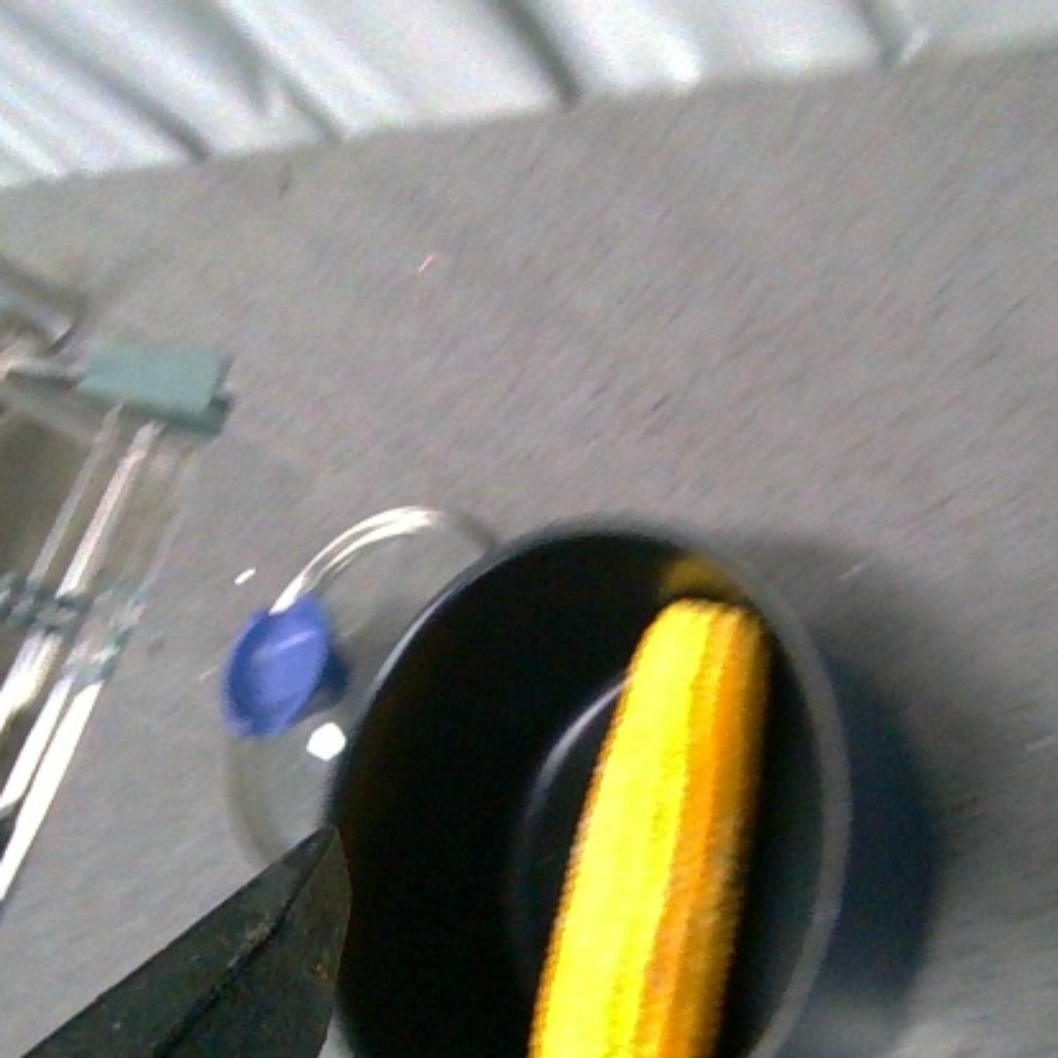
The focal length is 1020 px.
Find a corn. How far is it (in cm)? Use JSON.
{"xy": [647, 870], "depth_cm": 28.4}
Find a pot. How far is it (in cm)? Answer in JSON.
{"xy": [824, 742], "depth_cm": 22.7}
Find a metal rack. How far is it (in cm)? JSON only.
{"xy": [24, 586], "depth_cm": 69.6}
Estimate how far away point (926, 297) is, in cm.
36.3
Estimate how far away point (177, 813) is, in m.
0.507
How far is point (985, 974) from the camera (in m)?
0.280
